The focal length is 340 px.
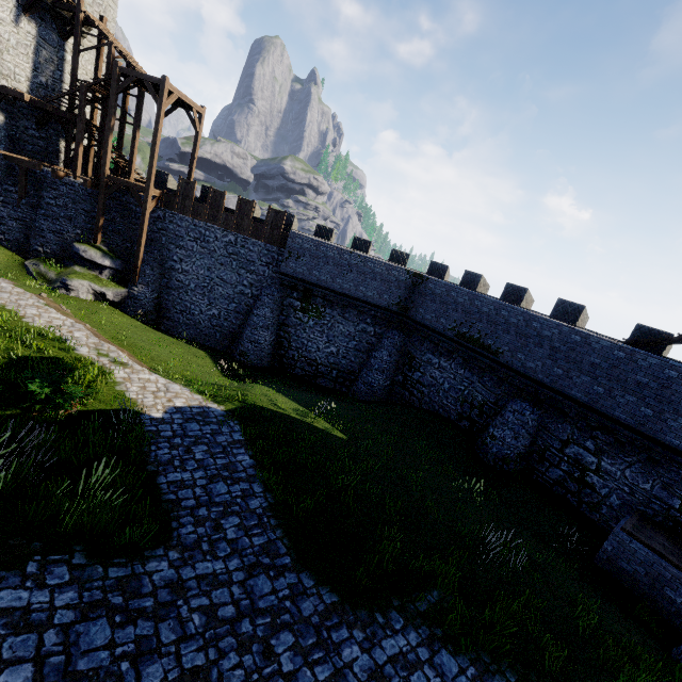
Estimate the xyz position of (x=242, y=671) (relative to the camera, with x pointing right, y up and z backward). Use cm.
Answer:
(-155, -521, -537)

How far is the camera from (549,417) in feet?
48.1

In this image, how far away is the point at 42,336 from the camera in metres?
13.1

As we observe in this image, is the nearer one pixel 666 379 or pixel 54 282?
pixel 666 379

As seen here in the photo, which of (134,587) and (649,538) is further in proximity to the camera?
(649,538)

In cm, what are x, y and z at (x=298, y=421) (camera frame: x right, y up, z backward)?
(-165, -316, -1338)

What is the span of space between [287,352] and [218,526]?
51.0ft

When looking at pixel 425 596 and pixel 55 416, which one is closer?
pixel 425 596

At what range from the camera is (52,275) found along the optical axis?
2069 cm

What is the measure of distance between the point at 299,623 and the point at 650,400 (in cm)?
1316

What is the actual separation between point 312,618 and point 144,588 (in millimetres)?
3131

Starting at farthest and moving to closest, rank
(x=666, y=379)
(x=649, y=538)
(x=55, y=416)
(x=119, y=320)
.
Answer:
(x=119, y=320) > (x=666, y=379) > (x=649, y=538) > (x=55, y=416)

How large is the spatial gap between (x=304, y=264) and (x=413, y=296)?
692 cm

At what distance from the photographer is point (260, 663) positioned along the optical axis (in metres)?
5.58

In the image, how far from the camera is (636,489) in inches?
486

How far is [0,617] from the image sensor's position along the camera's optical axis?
15.0ft

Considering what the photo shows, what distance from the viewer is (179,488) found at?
8531mm

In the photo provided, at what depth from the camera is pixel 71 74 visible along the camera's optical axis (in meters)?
21.6

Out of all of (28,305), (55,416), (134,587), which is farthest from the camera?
(28,305)

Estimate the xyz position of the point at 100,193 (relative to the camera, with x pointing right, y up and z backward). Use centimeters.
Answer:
(-1479, 908, -2098)

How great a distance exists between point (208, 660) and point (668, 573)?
12.5m

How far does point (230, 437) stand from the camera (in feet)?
36.1

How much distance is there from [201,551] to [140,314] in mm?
19401
